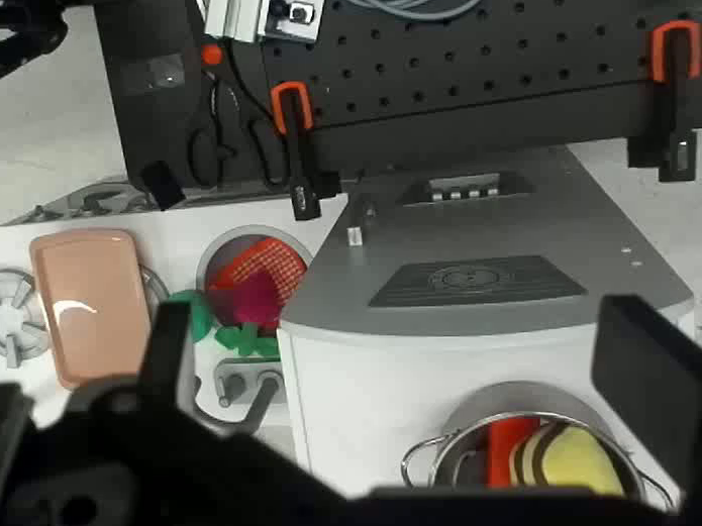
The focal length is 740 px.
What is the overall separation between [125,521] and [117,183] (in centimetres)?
104.1

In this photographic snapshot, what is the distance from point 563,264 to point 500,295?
7.3cm

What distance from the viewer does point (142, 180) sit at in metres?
0.637

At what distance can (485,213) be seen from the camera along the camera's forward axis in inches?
27.59

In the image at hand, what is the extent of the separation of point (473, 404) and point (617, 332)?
1.149 ft

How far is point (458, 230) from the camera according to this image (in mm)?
654

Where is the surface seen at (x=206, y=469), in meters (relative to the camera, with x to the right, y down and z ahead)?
(-0.018, 0.026, 0.090)

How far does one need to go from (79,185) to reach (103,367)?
592 mm

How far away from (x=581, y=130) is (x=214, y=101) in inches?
11.25

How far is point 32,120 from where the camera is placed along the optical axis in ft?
4.626

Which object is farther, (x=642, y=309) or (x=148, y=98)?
(x=148, y=98)

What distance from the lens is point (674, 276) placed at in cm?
49.9

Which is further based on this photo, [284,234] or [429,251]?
[284,234]

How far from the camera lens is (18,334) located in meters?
1.013

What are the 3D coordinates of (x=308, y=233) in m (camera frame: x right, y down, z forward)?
(-0.054, -0.037, 0.917)

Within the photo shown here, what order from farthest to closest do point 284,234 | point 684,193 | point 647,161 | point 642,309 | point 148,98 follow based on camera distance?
point 684,193
point 284,234
point 148,98
point 647,161
point 642,309

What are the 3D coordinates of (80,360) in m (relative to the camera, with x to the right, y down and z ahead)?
(-0.372, 0.135, 0.986)

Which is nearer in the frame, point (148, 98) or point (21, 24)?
point (21, 24)

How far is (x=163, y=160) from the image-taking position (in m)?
0.629

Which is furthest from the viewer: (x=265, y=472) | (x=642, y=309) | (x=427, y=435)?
(x=427, y=435)

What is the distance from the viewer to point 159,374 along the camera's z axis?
0.403 ft

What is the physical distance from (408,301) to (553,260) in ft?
0.381

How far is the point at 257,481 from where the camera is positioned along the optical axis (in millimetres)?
89
